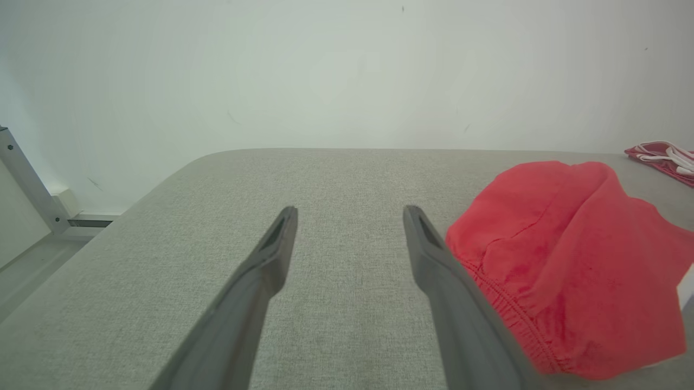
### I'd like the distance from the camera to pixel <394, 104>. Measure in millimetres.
638mm.

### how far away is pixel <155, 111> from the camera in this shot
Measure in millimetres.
645mm.

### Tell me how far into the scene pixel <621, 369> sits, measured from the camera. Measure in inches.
6in.

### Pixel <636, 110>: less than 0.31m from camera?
No.

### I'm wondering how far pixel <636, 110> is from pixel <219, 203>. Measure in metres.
0.98m.

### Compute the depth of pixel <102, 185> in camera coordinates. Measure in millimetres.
751mm.

